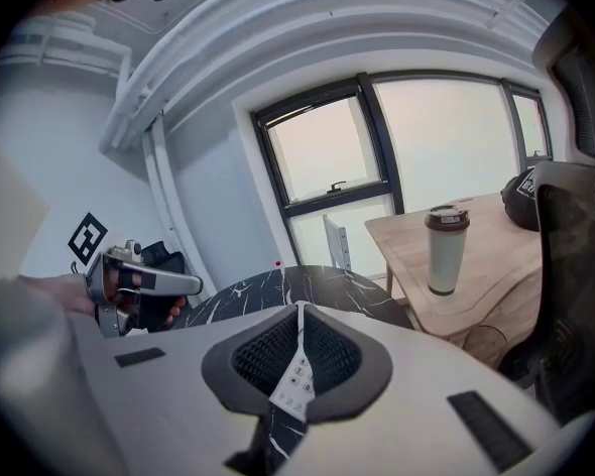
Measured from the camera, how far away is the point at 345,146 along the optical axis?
1.033 metres

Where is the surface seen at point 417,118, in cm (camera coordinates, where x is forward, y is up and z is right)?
(78.3, 90.7, 90.5)

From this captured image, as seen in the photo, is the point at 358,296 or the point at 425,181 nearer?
the point at 358,296

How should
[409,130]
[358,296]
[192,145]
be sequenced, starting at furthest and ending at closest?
1. [192,145]
2. [409,130]
3. [358,296]

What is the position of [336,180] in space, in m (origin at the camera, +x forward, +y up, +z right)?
(1.145, 0.462, 0.308)

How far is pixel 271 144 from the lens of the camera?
1.120 m

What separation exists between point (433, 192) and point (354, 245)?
0.790 metres

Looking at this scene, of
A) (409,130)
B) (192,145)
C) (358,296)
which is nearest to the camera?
(358,296)

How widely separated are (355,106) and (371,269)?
138.3cm

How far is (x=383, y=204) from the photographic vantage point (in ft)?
3.561

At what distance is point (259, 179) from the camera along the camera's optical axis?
101.0cm

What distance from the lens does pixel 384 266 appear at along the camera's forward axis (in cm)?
126.4

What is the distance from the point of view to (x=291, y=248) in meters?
1.335

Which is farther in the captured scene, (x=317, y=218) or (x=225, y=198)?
(x=317, y=218)

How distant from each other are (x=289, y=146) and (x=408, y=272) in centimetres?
120.1

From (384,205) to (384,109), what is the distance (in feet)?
2.458

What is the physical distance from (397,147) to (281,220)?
1077 millimetres

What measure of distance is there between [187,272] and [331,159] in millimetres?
1482

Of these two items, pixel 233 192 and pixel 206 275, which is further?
pixel 206 275

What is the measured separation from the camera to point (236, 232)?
1102mm

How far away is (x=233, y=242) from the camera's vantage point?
1143 millimetres

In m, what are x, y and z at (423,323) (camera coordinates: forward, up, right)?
(0.221, -0.167, 0.240)

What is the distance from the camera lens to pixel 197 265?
3.610ft
